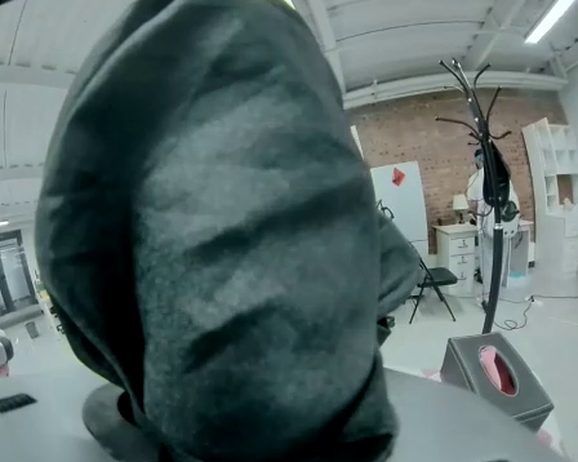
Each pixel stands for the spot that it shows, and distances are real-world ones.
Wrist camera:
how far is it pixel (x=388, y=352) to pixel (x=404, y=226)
Estimated: 134.0 centimeters.
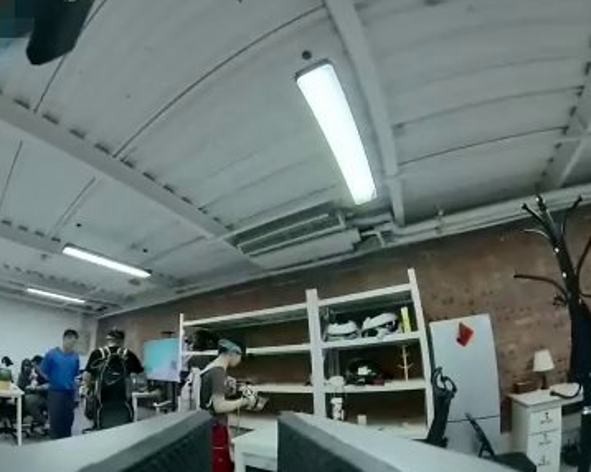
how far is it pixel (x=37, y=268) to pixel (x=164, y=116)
Estimated: 432.1 centimeters.
